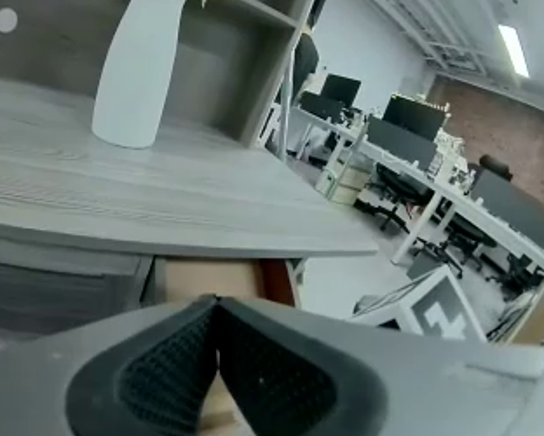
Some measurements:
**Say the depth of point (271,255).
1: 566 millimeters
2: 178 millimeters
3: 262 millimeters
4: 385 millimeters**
3

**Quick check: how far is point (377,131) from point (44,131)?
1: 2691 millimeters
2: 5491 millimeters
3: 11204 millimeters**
1

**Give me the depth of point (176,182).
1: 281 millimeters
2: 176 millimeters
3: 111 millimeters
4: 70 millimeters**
1

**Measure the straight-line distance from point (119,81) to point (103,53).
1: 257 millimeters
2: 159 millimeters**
1

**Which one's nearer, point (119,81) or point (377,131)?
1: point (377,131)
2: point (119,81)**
2

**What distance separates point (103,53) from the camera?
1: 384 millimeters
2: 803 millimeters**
1

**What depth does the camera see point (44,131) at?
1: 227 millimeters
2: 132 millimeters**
1

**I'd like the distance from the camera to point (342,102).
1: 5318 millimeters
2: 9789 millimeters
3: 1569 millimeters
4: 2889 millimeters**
4

